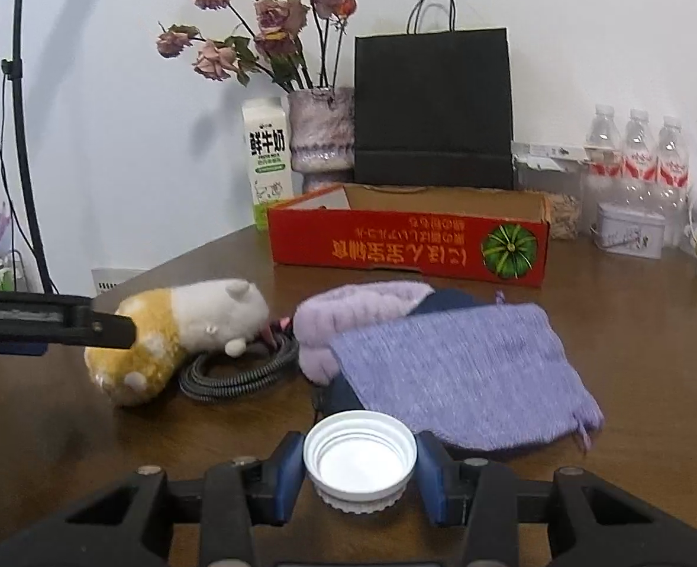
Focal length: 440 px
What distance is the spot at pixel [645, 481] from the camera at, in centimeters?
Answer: 16.9 centimeters
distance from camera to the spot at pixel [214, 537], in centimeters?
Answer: 6.1 centimeters
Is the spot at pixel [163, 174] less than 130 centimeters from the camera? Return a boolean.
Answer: true
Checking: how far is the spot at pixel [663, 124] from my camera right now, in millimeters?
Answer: 564 millimeters
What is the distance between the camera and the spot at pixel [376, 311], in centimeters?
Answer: 26.8 centimeters
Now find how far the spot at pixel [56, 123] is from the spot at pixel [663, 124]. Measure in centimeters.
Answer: 158.7 centimeters
